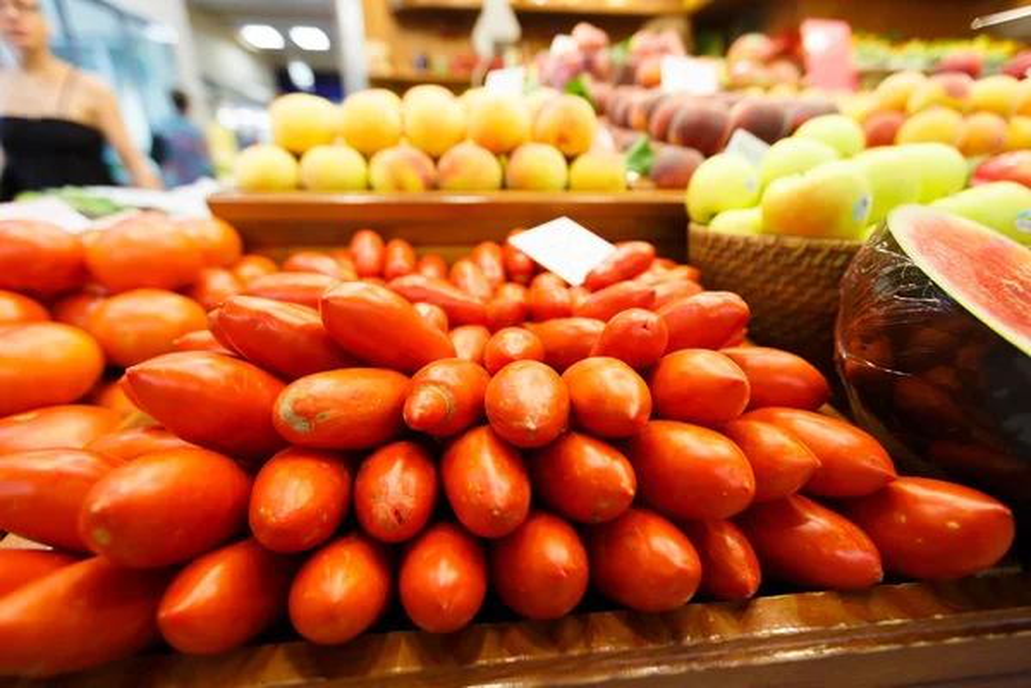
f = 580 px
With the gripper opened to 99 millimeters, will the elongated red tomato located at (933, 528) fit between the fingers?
yes

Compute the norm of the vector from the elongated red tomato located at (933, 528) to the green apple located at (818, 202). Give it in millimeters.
241

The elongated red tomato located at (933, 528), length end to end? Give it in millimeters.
86

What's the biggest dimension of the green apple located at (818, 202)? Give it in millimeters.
78

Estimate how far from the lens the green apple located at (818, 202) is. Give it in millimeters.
422

